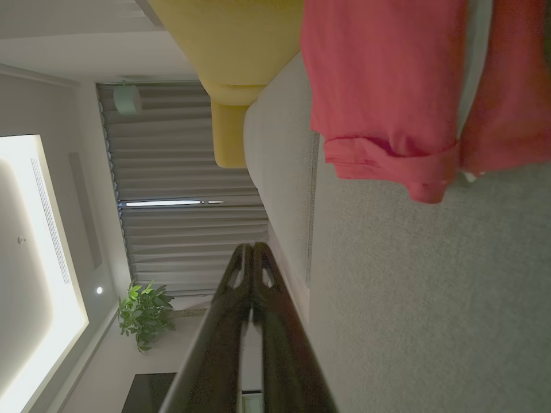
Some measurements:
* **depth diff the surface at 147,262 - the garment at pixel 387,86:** 3.69m
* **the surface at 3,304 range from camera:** 2.12m
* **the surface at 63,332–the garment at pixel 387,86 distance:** 3.90m
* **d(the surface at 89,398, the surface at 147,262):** 1.79m
